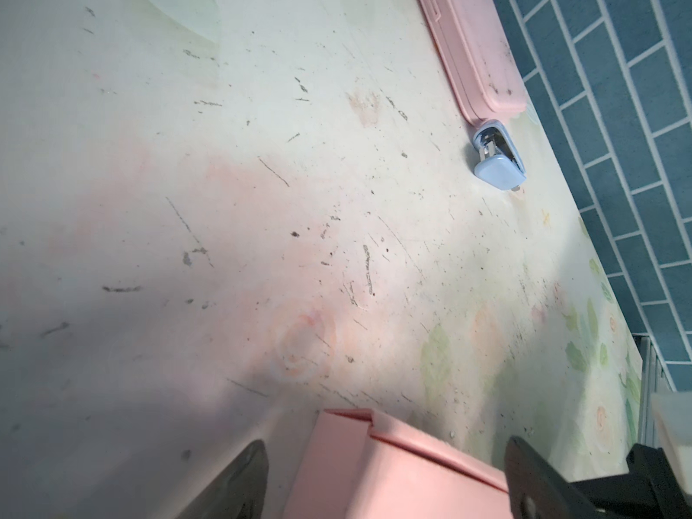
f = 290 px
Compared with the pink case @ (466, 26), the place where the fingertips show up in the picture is lower.
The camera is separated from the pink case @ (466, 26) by 248mm.
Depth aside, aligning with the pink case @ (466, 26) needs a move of 74mm right and 159mm up.
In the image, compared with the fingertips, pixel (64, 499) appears lower.
